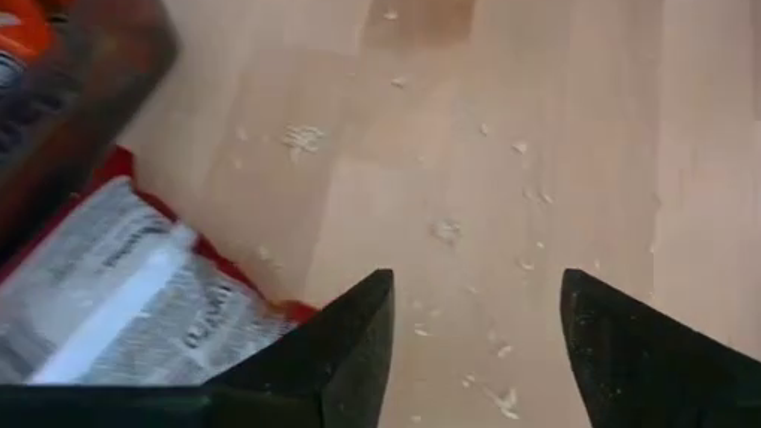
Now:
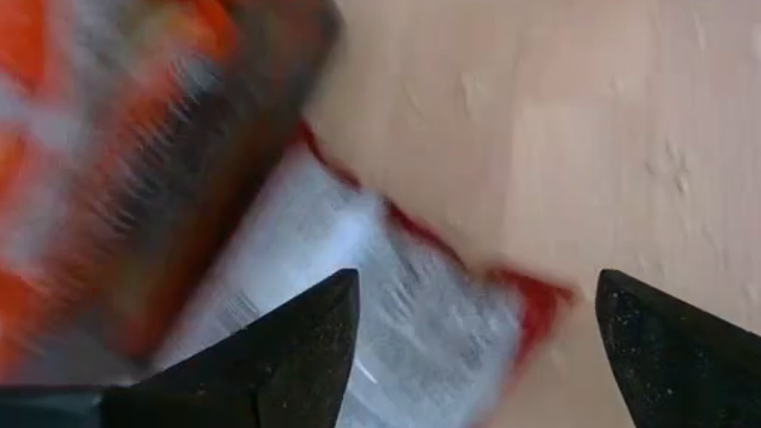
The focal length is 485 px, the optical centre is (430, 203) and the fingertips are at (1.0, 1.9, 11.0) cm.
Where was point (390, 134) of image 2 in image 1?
[212, 166]
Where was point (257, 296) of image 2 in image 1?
[40, 326]
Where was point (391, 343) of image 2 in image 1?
[183, 369]
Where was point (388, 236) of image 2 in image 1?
[196, 268]
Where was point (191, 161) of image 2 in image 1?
out of view
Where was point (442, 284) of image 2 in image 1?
[242, 315]
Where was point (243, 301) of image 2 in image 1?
[26, 331]
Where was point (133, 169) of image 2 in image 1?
out of view
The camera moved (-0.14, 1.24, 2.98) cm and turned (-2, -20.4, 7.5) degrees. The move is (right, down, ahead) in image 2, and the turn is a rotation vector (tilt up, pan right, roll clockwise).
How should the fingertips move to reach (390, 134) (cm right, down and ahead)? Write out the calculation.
In image 1: (212, 166)
Lens distortion: small
Without the rotation = (212, 166) rotated by (2, 20.4, -7.5) degrees = (393, 168)
Parallax in y = 168 - 134 = 34 px
Pixels from centre = 168 - 203 = -35 px
Depth = (focal length * move down - pixels from centre * move ahead) / parallax = (485 * 1.24 - (-35) * 2.98) / 34 = (601.4 - (-104.3)) / 34 = 705.7 / 34 = 20.8 cm
Right of the camera = (x - centre x) * depth / focal length = (390 - 430) * 20.8 / 485 = -1.7 cm
Down from the camera = (y - centre y) * depth / focal length = (134 - 203) * 20.8 / 485 = -3.0 cm
Offset = (right, down, depth) - fingertips = (-1.7, -3.0, 20.8) - (1.0, 1.9, 11.0) = (-2.7, -4.9, 9.8) cm
Is that point where the fingertips would close? no
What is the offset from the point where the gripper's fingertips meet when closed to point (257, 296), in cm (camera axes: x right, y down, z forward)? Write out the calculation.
In image 1: (40, 326)
Lens distortion: small, but the parallax is too slight for a reliable depth
Depth by eye: about 16.6 cm
Right of the camera = (x - centre x) * depth / focal length = (257 - 430) * 16.6 / 485 = -5.9 cm
Down from the camera = (y - centre y) * depth / focal length = (296 - 203) * 16.6 / 485 = 3.2 cm
Offset = (right, down, depth) - fingertips = (-5.9, 3.2, 16.6) - (1.0, 1.9, 11.0) = (-6.9, 1.3, 5.6) cm
Is that point where the fingertips would close? no
